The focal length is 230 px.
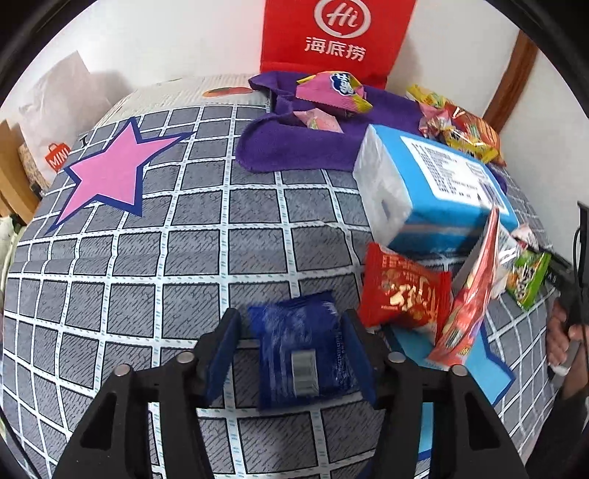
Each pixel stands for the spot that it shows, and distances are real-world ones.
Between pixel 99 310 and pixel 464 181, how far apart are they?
0.276m

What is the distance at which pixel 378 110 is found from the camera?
28.1cm

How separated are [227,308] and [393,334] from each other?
10.0 centimetres

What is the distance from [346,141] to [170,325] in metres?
0.188

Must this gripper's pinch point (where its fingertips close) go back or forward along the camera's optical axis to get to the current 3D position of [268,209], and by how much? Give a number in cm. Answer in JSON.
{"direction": "forward", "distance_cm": 3.1}

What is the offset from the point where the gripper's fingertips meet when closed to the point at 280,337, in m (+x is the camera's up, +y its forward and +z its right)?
(-0.005, -0.026, -0.004)

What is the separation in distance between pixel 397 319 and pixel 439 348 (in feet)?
0.127

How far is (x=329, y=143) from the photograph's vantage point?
0.170 metres

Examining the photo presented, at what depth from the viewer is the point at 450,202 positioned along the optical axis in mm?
114

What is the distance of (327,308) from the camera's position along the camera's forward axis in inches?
4.47

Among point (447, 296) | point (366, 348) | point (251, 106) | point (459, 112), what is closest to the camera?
point (366, 348)

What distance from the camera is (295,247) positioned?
14.7cm

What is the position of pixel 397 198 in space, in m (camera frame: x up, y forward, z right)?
(0.035, 0.125, 0.066)

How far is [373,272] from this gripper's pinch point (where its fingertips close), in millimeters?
58

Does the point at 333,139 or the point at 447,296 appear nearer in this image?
the point at 447,296

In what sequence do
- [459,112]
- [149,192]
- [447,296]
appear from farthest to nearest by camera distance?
1. [459,112]
2. [149,192]
3. [447,296]

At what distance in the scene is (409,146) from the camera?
134 millimetres

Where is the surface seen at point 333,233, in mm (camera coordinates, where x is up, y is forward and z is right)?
(15, 154, 30)

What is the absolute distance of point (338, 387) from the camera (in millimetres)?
96

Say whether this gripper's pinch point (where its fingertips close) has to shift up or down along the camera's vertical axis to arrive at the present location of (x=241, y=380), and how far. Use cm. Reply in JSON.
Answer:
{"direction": "down", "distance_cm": 2.9}

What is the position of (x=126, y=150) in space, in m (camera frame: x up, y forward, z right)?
(0.118, 0.184, -0.184)

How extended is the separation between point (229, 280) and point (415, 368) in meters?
0.107

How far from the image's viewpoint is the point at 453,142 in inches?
8.46

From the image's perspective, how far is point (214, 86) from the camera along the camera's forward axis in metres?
0.292

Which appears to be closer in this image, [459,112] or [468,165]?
[468,165]

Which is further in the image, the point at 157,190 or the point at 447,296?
the point at 157,190

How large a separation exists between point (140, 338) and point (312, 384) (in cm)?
9.9
